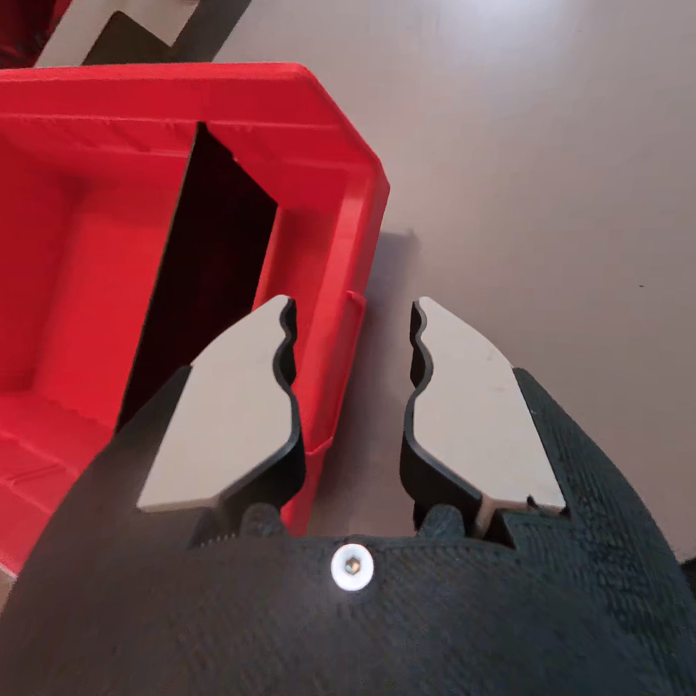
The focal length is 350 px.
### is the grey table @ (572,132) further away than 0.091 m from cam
Yes

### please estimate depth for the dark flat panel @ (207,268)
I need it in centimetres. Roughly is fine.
About 18 cm

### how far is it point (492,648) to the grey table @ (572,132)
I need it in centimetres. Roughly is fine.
About 22 cm

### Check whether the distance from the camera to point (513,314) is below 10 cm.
No

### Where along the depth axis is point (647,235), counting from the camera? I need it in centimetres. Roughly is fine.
About 17 cm

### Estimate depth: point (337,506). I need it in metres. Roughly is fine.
About 0.21 m

